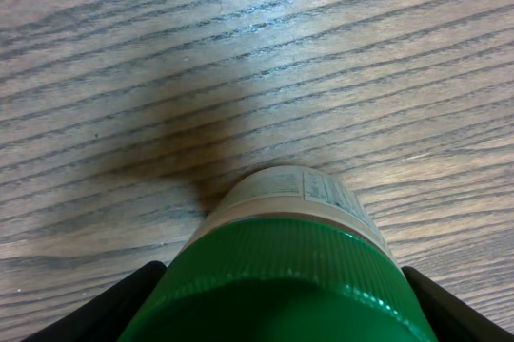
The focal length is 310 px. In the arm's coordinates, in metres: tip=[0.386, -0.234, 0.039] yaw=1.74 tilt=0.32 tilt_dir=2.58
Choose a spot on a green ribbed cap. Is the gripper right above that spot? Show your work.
Green ribbed cap: at (282, 266)
Going straight down, the gripper lands at: (258, 224)
Offset right in the picture ≈ -0.006 m (measured parallel to the ground, though from here the point appears right of the landing spot)
Offset up in the picture ≈ 0.022 m (measured parallel to the ground, though from here the point appears below the landing spot)
Picture right, in the arm's axes = (cos(yaw), sin(yaw)) = (cos(1.74), sin(1.74)) = (-0.168, 0.986)
Picture up, in the arm's axes = (-sin(yaw), cos(yaw)) = (-0.986, -0.168)
Move = offset right × picture right + offset up × picture up = -0.006 × (-0.168, 0.986) + 0.022 × (-0.986, -0.168) = (-0.021, -0.010) m
Goal = tip + move = (0.386, -0.234) + (-0.021, -0.010) = (0.365, -0.244) m
Length of the move = √((-0.021)² + (-0.010)²) = 0.023 m
Lined up (within 0.02 m)? 0.023 ≥ 0.02, so no
